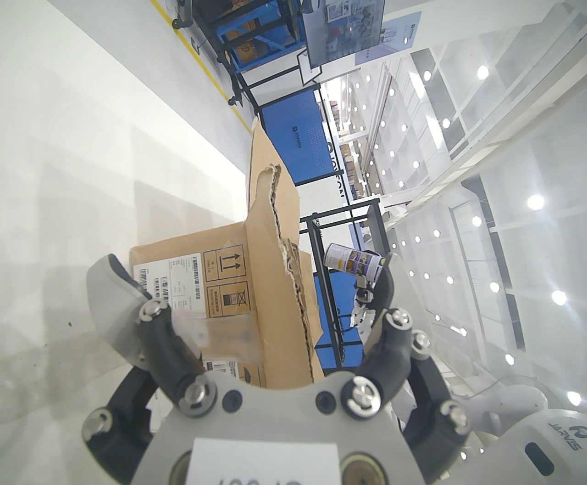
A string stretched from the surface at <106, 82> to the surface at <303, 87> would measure 404 cm.
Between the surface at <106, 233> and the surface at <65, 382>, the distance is 15 cm.
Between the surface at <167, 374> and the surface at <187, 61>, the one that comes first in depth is the surface at <167, 374>.
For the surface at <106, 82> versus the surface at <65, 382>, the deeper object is the surface at <106, 82>.
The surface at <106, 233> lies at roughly 24 cm from the camera.
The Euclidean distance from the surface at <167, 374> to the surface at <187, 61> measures 251 cm.
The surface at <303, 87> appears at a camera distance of 349 cm.
